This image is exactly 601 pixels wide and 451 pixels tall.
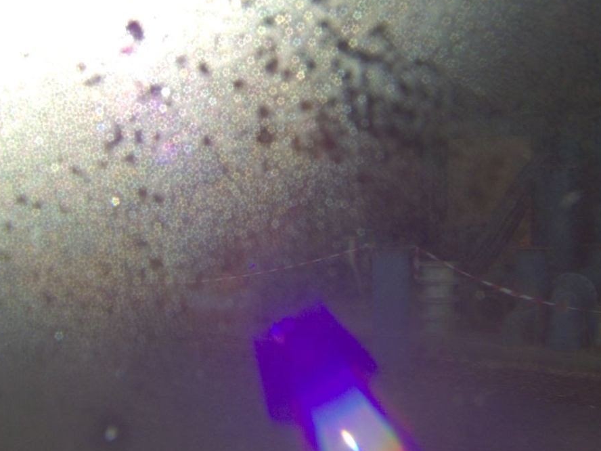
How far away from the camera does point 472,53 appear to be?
1487 centimetres

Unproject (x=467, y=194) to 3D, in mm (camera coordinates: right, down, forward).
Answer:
(3355, -634, 14229)

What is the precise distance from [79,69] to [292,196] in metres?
8.68

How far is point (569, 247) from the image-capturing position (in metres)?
8.70

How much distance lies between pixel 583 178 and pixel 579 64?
24.6 ft

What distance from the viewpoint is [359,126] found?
2192cm

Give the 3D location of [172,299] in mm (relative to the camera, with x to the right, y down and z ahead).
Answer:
(-1602, 889, 8194)

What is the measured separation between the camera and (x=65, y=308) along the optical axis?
8.19 metres

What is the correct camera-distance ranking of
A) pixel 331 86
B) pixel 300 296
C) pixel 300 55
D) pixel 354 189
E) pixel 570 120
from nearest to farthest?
pixel 300 296
pixel 300 55
pixel 331 86
pixel 570 120
pixel 354 189

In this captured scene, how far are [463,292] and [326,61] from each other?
30.1ft

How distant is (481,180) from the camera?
14.1 metres

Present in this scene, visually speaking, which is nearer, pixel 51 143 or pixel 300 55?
pixel 51 143

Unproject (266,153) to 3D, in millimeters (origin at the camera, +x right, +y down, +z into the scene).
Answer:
(-1220, -2436, 23384)

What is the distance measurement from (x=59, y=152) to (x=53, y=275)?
200 inches

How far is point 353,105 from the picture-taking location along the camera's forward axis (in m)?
20.3

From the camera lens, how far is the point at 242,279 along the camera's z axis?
8.48 meters

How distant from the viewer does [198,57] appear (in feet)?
52.1

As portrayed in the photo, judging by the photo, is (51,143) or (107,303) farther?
(51,143)

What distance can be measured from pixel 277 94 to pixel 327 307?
10656 millimetres

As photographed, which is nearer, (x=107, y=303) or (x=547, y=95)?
(x=107, y=303)

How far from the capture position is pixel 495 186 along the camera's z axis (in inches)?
551

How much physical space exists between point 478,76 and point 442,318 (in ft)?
36.0

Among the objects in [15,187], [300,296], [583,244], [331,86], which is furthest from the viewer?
[331,86]
